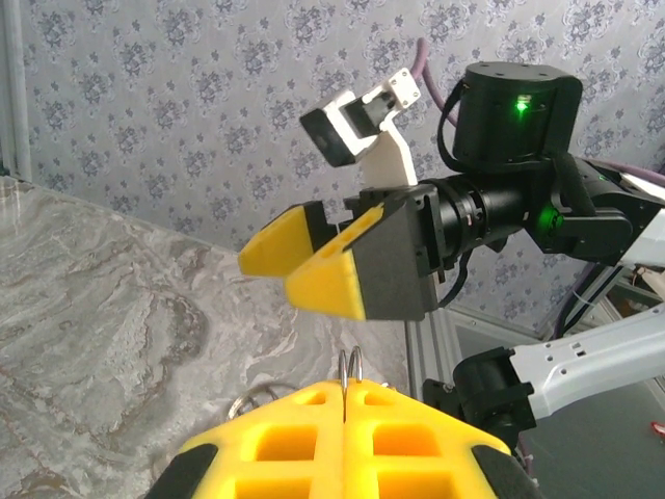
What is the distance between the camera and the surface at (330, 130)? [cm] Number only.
23.9
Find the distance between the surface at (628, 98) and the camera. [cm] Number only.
57.6
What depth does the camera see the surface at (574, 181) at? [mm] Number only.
234
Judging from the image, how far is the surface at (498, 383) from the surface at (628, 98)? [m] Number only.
0.458
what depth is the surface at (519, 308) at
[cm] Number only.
77.8
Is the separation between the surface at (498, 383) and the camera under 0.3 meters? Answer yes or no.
no
